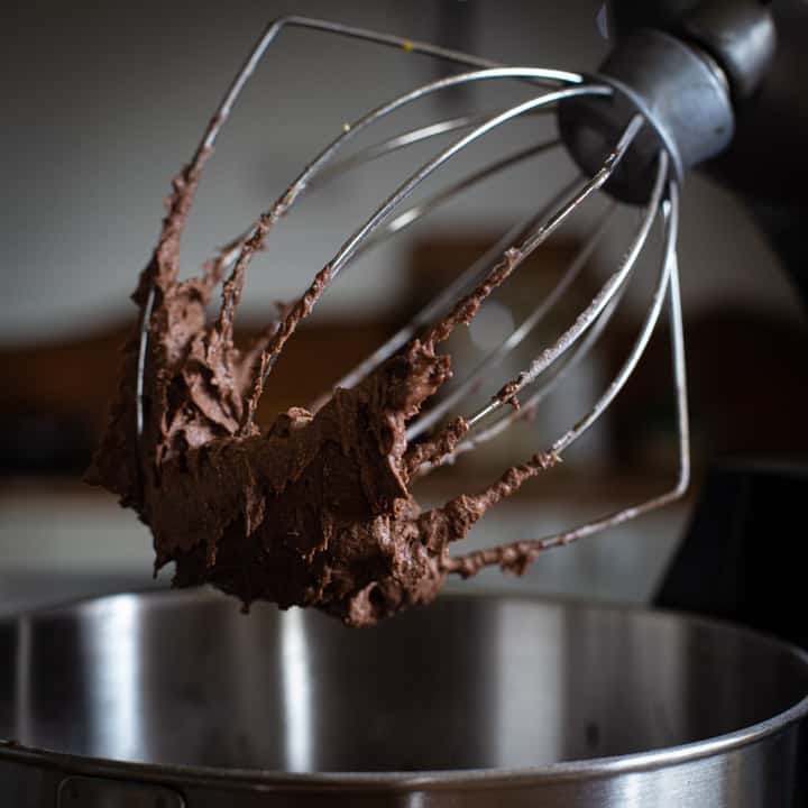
The estimated width of the chocolate buttercream is 10.0 centimeters.
From the lens, the chocolate buttercream is about 37.1 centimeters away.
